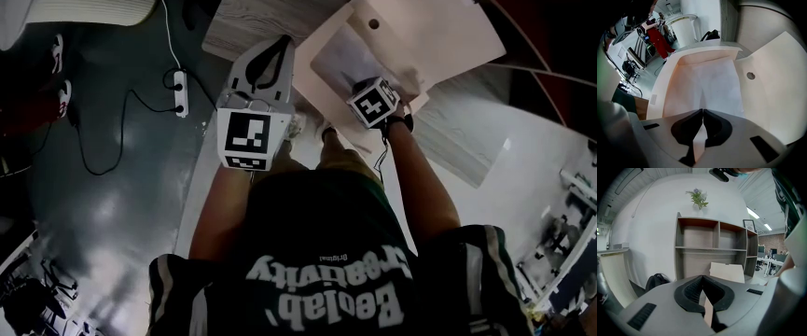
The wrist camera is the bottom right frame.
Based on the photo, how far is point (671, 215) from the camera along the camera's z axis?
0.417 meters

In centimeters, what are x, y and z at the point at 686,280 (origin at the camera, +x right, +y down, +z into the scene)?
(-3.0, 5.4, 8.2)

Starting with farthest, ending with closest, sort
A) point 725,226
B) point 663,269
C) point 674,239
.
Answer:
point 663,269
point 725,226
point 674,239

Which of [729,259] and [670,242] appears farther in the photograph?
[729,259]

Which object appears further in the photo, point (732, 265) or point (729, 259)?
point (729, 259)

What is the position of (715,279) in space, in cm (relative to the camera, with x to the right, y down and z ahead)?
(2.6, 5.4, 8.6)

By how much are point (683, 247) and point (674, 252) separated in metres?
0.079

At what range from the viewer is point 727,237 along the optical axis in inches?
19.84

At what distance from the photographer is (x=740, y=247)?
47.5cm

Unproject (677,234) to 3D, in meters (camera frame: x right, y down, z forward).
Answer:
(-0.190, -0.132, 0.353)

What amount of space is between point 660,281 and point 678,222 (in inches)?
21.34

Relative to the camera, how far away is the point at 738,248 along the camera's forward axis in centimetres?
50.0

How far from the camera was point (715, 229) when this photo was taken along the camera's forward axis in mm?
409

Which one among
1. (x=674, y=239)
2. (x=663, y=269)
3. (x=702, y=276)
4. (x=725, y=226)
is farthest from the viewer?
(x=663, y=269)

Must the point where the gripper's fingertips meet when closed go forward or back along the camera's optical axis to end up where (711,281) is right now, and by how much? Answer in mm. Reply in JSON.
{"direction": "back", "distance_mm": 34}

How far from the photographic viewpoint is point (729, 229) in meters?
0.475

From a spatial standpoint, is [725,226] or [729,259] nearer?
[725,226]

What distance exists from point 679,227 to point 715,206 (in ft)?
1.603

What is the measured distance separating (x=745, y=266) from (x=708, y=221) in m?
0.773

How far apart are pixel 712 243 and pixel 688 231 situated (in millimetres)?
263

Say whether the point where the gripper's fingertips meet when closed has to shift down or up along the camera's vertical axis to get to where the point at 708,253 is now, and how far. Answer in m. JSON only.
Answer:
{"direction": "up", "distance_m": 0.039}

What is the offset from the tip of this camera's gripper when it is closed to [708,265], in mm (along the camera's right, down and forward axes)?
(55, 93, 384)

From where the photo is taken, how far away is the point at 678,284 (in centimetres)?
6.8

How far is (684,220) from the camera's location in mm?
347

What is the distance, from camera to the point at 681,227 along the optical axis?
416 millimetres

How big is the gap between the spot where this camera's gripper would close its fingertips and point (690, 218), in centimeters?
37.9

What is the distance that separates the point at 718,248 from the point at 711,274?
24.5 cm
